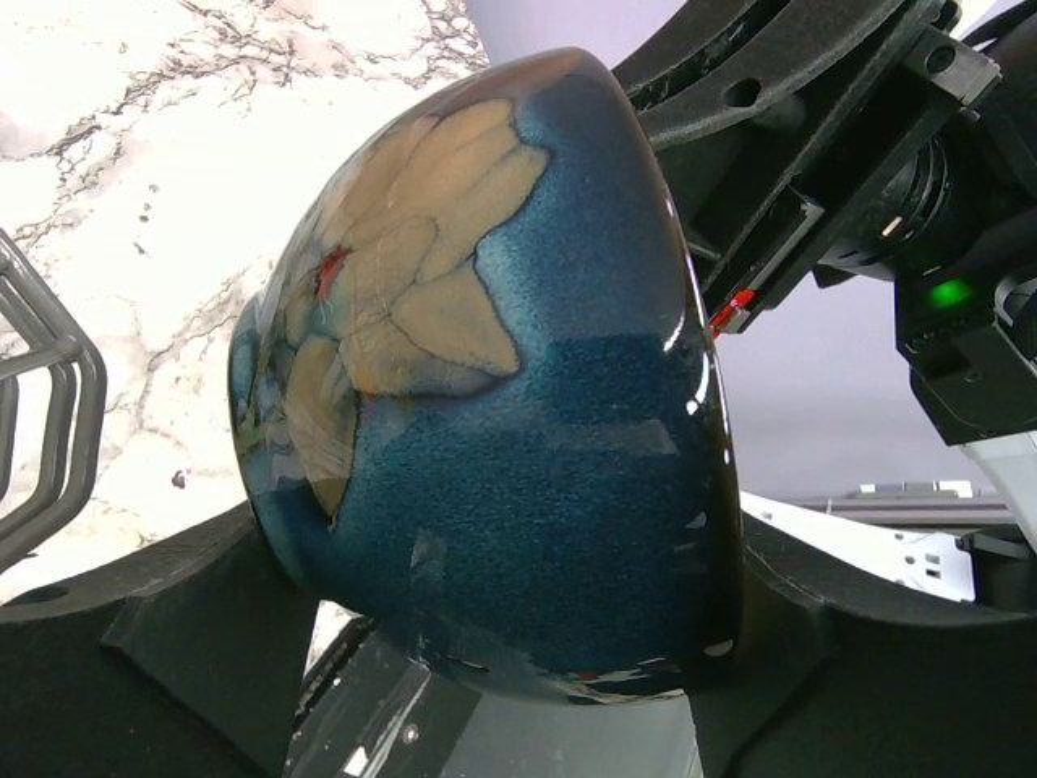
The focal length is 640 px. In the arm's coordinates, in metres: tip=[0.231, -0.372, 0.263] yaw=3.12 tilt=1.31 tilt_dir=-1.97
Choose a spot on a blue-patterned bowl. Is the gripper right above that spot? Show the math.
Blue-patterned bowl: pixel (477, 401)
Spot straight below the gripper: (82, 514)
Error right in the image ≈ -0.060 m, ignoring height (the point only appears right of the landing spot because of the viewpoint)
Error up in the image ≈ 0.000 m
Image right, in the arm's axes = (cos(yaw), sin(yaw)) = (cos(3.12), sin(3.12)) = (-1.000, 0.022)
Image up, in the arm's axes = (-sin(yaw), cos(yaw)) = (-0.022, -1.000)
Move = error right × image right + error up × image up = -0.060 × (-1.000, 0.022) + 0.000 × (-0.022, -1.000) = (0.060, -0.001) m
New position = tip + move = (0.231, -0.372) + (0.060, -0.001) = (0.291, -0.373) m
Length of the move = √(0.060² + (-0.001)²) = 0.060 m
Lined up (within 0.02 m)? 0.060 ≥ 0.02, so no
